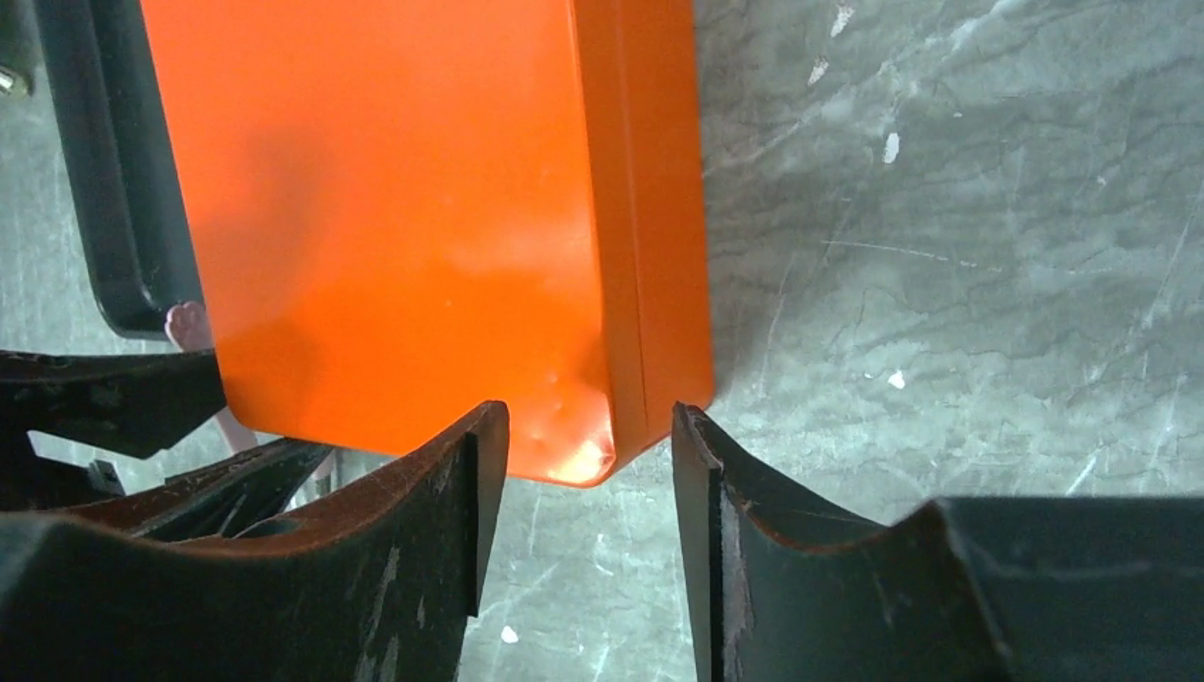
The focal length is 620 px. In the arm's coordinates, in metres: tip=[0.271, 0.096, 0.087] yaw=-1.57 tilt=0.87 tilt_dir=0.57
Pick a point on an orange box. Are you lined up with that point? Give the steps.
Orange box: at (436, 149)
Spot straight below the gripper: (627, 399)
Offset right in the picture ≈ -0.056 m
Offset up in the picture ≈ 0.067 m
Picture right, in the arm's axes = (cos(yaw), sin(yaw)) = (cos(-1.57), sin(-1.57)) = (0.001, -1.000)
Picture up, in the arm's axes = (-sin(yaw), cos(yaw)) = (1.000, 0.001)
Move = offset right × picture right + offset up × picture up = -0.056 × (0.001, -1.000) + 0.067 × (1.000, 0.001) = (0.067, 0.056) m
New position = tip + move = (0.271, 0.096) + (0.067, 0.056) = (0.338, 0.152) m
Length of the move = √(0.067² + 0.056²) = 0.087 m
Lined up (within 0.02 m)? 0.087 ≥ 0.02, so no
